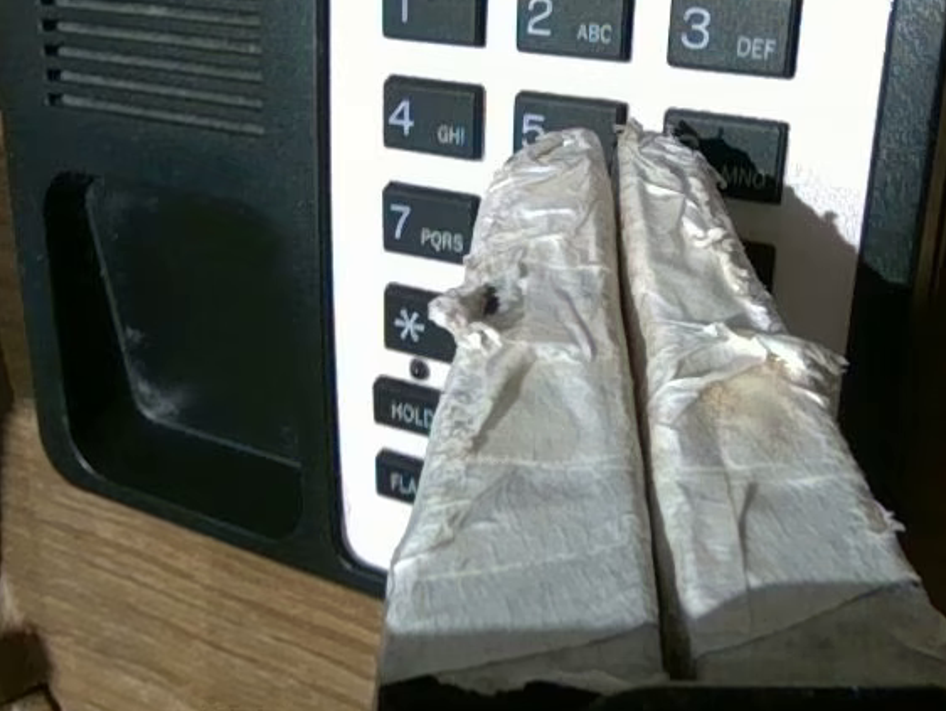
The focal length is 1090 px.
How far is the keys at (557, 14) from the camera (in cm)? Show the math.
Real span ≈ 1.5 cm
Opposite edges: (517, 11), (631, 21)
Span in pixels = √((631 − 517)² + (21 − 11)²) = 114 px
Distance from the camera = focal length × real span / span in pixels = 1090 × 1.5 / 114 = 14.3 cm
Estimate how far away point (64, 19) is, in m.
0.173
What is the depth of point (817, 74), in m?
0.125
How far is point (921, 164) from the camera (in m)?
0.122
